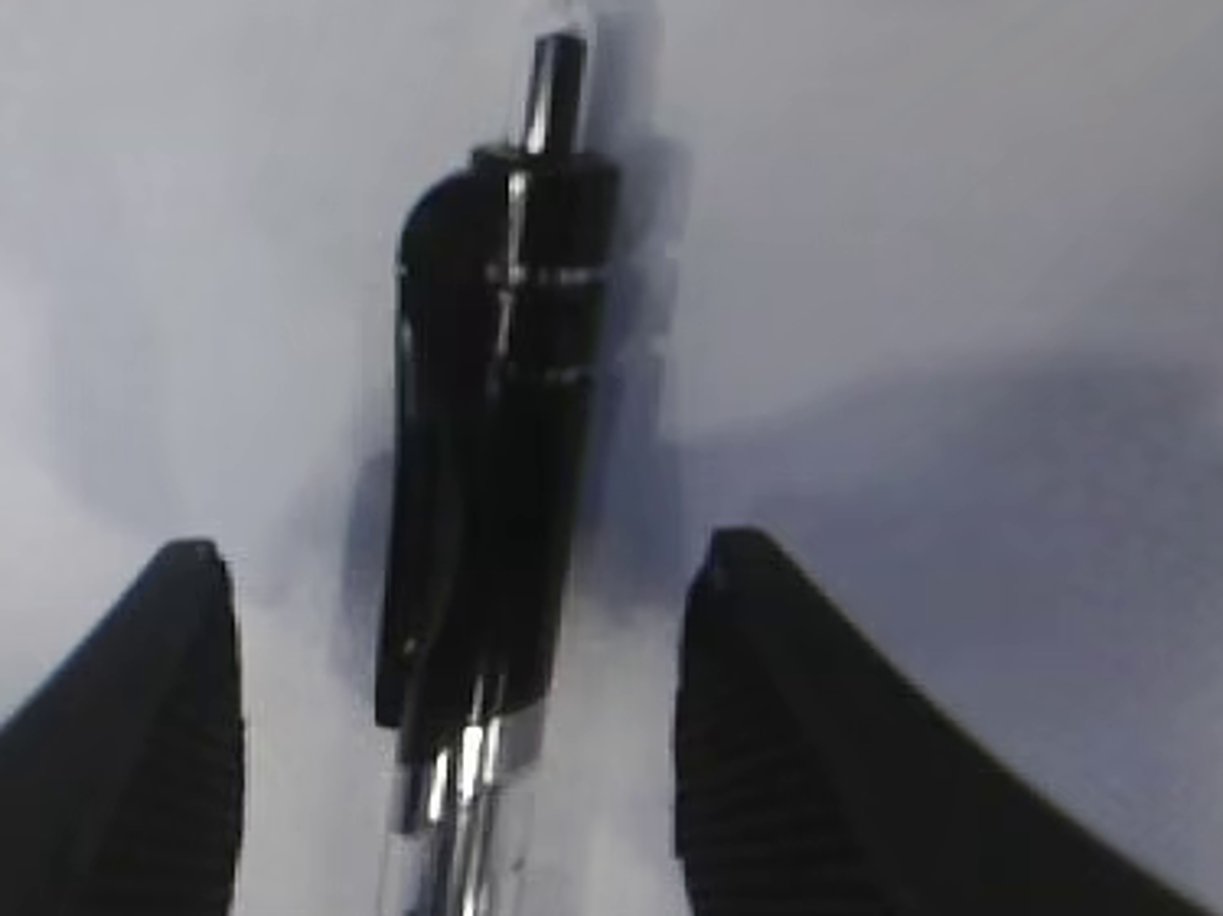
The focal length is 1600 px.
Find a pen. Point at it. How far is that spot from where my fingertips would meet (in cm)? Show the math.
Where the fingertips would meet: pixel (446, 583), depth ≈ 12.1 cm
Pen: pixel (503, 246), depth ≈ 11.8 cm
Forward = object depth - fingertip depth = 11.8 - 12.1 = -0.3 cm
Right of the fingertips ≈ 0.4 cm
Down from the fingertips ≈ -2.6 cm
Straight-line distance = sqrt(forward^2 + right^2 + down^2) = sqrt((-0.3)^2 + 0.4^2 + (-2.6)^2) = 2.6 cm
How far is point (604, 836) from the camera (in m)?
0.135
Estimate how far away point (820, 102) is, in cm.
12.1
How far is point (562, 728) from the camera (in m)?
0.134
